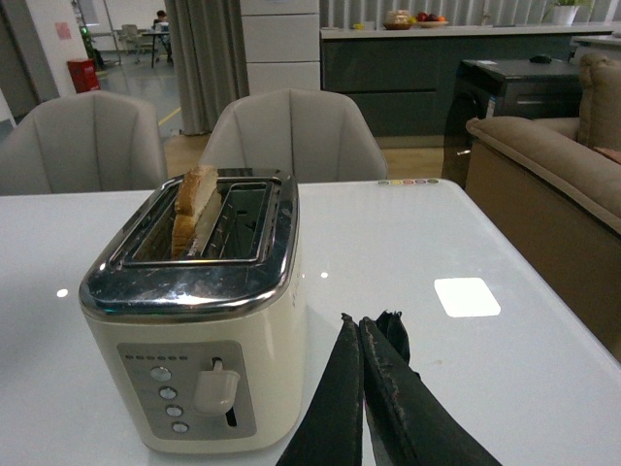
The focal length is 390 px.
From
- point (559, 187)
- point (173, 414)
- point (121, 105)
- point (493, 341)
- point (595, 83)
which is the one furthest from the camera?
point (595, 83)

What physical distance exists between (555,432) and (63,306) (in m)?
0.614

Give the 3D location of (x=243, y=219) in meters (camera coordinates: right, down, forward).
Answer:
(-0.077, -0.020, 0.430)

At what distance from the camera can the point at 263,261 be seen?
28.1cm

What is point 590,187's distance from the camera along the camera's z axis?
1.084 metres

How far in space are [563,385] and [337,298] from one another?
27.8 centimetres

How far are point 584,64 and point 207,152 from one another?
166.5 cm

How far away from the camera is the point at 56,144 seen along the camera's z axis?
1027mm

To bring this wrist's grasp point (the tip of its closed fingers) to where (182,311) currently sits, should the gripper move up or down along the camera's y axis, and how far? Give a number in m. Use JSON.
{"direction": "down", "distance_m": 0.024}

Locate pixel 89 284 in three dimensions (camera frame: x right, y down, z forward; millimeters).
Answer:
(-151, 32, 260)

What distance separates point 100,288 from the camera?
0.256 meters

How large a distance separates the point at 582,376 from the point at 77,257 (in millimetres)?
733

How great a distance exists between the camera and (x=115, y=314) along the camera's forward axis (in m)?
0.243

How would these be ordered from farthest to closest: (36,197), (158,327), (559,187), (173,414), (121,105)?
(559,187) > (121,105) > (36,197) > (173,414) > (158,327)

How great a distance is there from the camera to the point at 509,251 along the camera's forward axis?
0.628m

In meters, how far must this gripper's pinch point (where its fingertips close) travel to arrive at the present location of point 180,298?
0.174

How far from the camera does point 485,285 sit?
0.555 meters

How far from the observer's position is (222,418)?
0.293m

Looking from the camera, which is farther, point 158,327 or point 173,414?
point 173,414

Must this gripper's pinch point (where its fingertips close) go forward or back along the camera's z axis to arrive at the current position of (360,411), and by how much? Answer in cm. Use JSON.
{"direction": "back", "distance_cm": 3.2}

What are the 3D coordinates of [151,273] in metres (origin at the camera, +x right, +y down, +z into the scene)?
(-0.112, 0.025, 0.269)

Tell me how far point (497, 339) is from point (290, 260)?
1.045ft

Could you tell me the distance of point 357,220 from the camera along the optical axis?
0.723 meters

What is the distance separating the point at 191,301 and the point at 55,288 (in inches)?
17.61

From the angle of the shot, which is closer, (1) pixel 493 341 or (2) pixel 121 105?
(1) pixel 493 341

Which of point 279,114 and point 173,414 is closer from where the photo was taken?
point 173,414

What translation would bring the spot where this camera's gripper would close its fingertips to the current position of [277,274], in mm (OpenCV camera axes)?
(-33, 3, 171)
